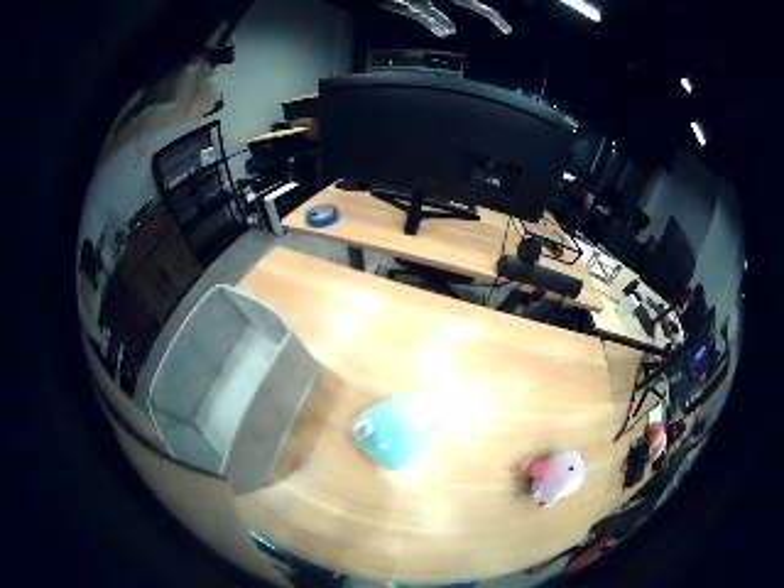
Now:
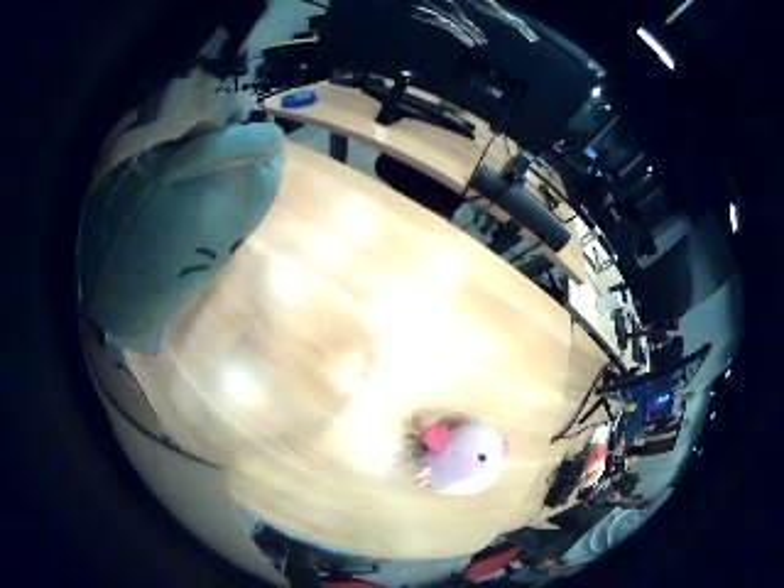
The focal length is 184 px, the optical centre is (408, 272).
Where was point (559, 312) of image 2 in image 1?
[591, 343]
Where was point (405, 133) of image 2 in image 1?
[428, 237]
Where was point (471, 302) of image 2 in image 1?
[528, 369]
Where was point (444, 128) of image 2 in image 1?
[455, 218]
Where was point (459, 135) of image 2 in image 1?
[468, 221]
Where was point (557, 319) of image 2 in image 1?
[591, 350]
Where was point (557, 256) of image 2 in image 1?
[577, 300]
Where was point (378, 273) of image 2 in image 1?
[459, 374]
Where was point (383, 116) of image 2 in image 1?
[410, 226]
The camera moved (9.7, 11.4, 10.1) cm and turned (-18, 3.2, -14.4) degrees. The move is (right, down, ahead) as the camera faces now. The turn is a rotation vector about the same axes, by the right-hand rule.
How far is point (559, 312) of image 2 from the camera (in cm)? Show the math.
Same point in image 1: (591, 343)
Lens distortion: too large to triangulate
Depth ≈ 42.6 cm
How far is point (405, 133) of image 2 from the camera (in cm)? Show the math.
Same point in image 1: (428, 237)
Lens distortion: too large to triangulate
Depth ≈ 42.5 cm
